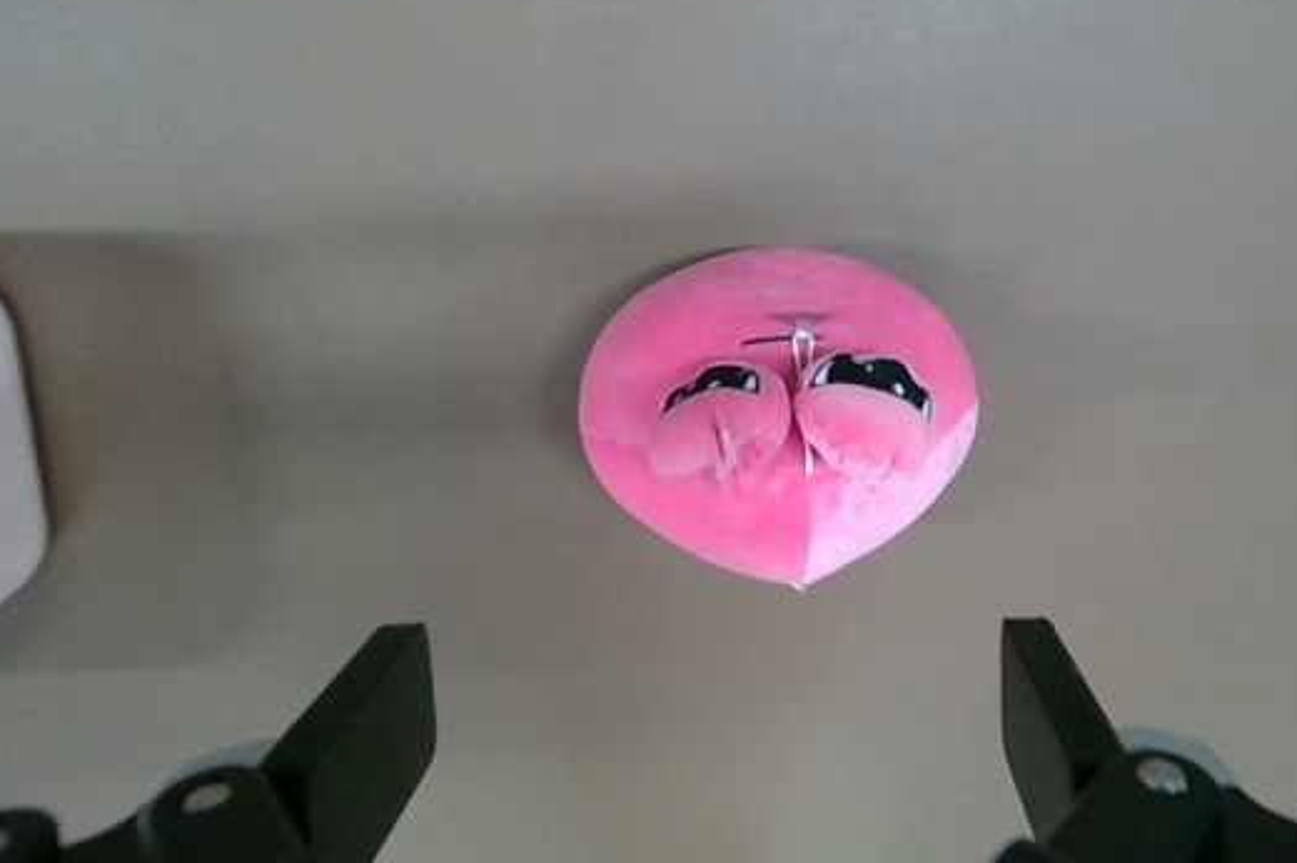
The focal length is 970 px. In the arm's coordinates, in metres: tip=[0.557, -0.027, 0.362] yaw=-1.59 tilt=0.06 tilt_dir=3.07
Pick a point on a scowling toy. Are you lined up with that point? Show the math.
Scowling toy: at (781, 415)
Spot straight below the gripper: (752, 321)
Offset right in the image ≈ 0.012 m
Offset up in the image ≈ -0.025 m
Image right, in the arm's axes = (cos(yaw), sin(yaw)) = (cos(-1.59), sin(-1.59)) = (-0.019, -1.000)
Image up, in the arm's axes = (-sin(yaw), cos(yaw)) = (1.000, -0.019)
Move = offset right × image right + offset up × image up = 0.012 × (-0.019, -1.000) + (-0.025) × (1.000, -0.019) = (-0.025, -0.012) m
Target = tip + move = (0.557, -0.027) + (-0.025, -0.012) = (0.532, -0.039) m
Distance to move = √((-0.025)² + (-0.012)²) = 0.028 m
Lined up (within 0.02 m)? 0.028 ≥ 0.02, so no
